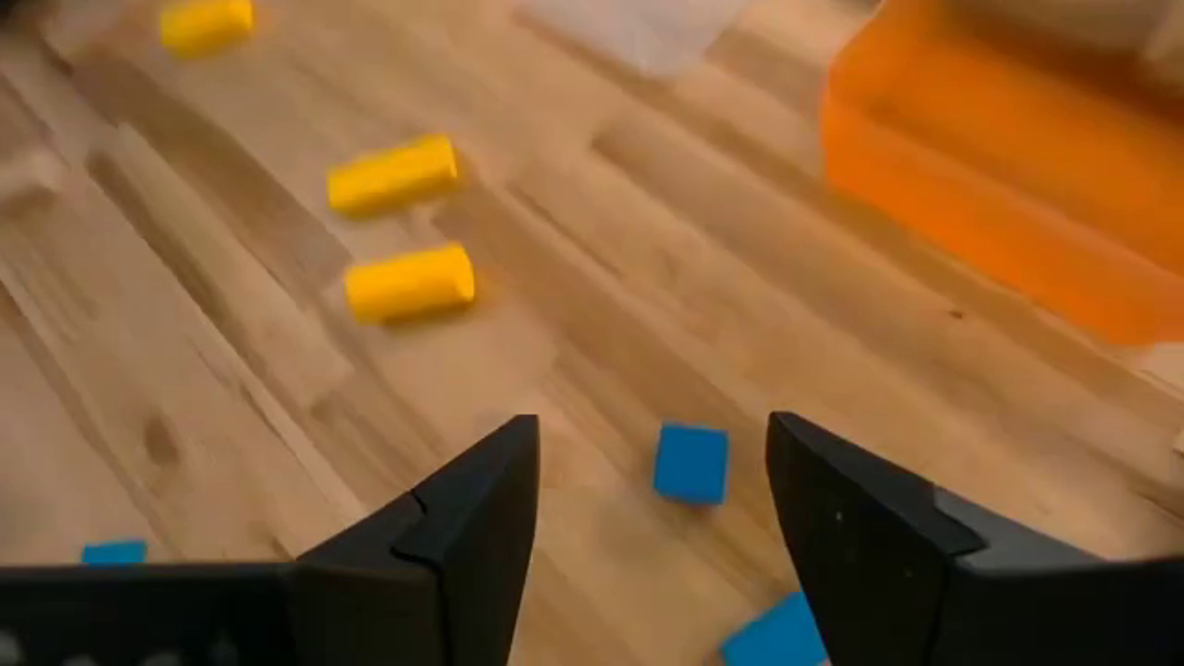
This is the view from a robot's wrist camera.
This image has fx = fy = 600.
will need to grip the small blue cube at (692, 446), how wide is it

About 1.1 in.

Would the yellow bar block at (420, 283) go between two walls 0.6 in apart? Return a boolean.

False

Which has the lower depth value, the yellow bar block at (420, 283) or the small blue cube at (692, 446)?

The small blue cube.

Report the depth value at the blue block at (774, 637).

About 9.7 in.

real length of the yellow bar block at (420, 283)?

About 2.7 in.

